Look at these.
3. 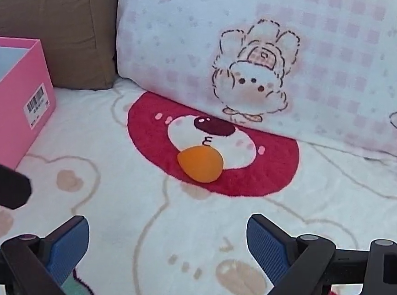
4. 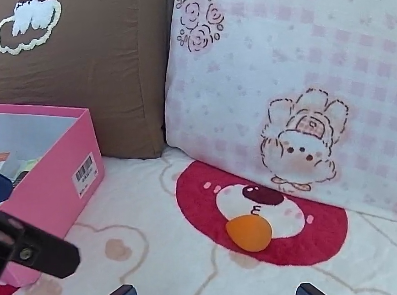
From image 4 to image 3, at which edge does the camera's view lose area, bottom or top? top
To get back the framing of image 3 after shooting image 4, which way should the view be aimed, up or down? down
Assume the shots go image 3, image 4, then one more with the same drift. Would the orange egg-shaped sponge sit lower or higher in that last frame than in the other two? lower
